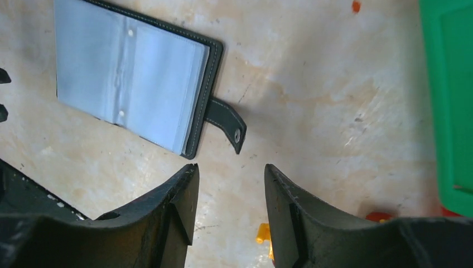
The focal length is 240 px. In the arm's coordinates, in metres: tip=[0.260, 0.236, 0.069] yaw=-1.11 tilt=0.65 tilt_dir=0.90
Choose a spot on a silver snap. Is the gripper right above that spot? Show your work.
Silver snap: at (237, 132)
Spot straight below the gripper: (251, 143)
Error right in the image ~ -0.005 m
Error up in the image ~ 0.016 m
Image right, in the arm's axes = (cos(yaw), sin(yaw)) = (cos(-1.11), sin(-1.11)) = (0.445, -0.896)
Image up, in the arm's axes = (-sin(yaw), cos(yaw)) = (0.896, 0.445)
Move = error right * image right + error up * image up = -0.005 * (0.445, -0.896) + 0.016 * (0.896, 0.445) = (0.012, 0.012) m
Goal = tip + move = (0.260, 0.236) + (0.012, 0.012) = (0.272, 0.248) m
Length of the move = sqrt(0.012**2 + 0.012**2) = 0.017 m
Lined up (within 0.02 m)? 0.017 < 0.02, so yes
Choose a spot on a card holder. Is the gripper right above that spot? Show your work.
Card holder: at (138, 65)
Spot straight below the gripper: (251, 143)
Error right in the image ~ -0.095 m
Error up in the image ~ 0.060 m
Image right, in the arm's axes = (cos(yaw), sin(yaw)) = (cos(-1.11), sin(-1.11)) = (0.445, -0.896)
Image up, in the arm's axes = (-sin(yaw), cos(yaw)) = (0.896, 0.445)
Move = error right * image right + error up * image up = -0.095 * (0.445, -0.896) + 0.060 * (0.896, 0.445) = (0.011, 0.112) m
Goal = tip + move = (0.260, 0.236) + (0.011, 0.112) = (0.271, 0.348) m
Length of the move = sqrt(0.011**2 + 0.112**2) = 0.113 m
Lined up (within 0.02 m)? 0.113 >= 0.02, so no
